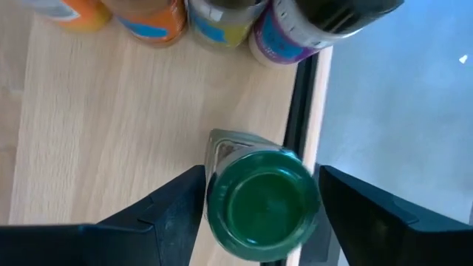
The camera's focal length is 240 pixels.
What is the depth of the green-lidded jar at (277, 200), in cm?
9.4
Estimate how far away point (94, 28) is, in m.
0.165
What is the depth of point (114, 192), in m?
0.184
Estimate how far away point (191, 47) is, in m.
0.182
